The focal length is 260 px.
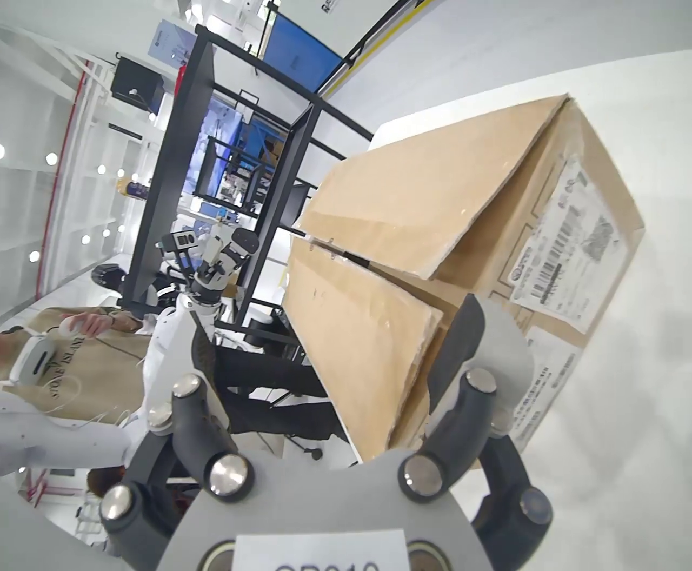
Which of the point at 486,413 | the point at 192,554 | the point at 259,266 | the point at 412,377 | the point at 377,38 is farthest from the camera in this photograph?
the point at 377,38

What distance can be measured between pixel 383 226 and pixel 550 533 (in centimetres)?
28.1

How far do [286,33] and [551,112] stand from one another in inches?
158.73

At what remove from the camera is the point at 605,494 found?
0.560ft

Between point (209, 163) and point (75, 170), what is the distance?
401.8 cm

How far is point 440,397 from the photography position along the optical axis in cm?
8.4

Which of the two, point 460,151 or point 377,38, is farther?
point 377,38

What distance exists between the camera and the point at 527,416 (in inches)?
8.29

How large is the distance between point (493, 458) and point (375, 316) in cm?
12.1

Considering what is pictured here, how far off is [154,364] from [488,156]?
615 mm

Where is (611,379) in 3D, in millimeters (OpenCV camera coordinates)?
(213, 74, 190)

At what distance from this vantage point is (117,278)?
1369 mm

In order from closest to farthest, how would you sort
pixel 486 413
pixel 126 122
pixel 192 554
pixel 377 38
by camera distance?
pixel 192 554, pixel 486 413, pixel 377 38, pixel 126 122

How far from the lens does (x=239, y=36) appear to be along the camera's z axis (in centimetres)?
354.0

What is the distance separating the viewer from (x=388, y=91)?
2.094 m

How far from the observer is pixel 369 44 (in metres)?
2.692

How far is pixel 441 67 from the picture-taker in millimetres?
1572

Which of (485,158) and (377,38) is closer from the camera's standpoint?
(485,158)

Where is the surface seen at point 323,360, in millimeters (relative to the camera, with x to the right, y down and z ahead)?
(-16, 73, 252)

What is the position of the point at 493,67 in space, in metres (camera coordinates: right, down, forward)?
(0.760, -1.081, 1.196)

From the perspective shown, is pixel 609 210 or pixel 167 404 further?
pixel 609 210

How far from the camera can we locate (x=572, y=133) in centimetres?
13.2

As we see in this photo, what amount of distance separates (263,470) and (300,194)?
5.468 feet
